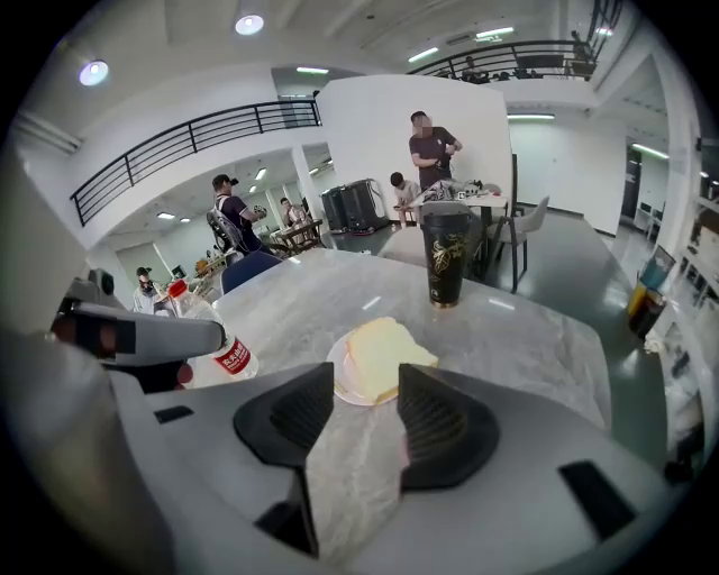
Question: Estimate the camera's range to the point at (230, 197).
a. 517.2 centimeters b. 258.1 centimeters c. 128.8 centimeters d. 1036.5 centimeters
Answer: c.

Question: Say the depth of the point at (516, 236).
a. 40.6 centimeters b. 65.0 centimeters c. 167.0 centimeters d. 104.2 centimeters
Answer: d.

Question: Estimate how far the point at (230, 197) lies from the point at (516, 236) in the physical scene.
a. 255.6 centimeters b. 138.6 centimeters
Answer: a.

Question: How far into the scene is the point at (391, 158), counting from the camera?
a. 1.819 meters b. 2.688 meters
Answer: b.

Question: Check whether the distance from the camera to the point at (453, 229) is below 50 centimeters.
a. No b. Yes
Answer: b.

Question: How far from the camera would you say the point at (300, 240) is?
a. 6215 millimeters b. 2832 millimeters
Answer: b.

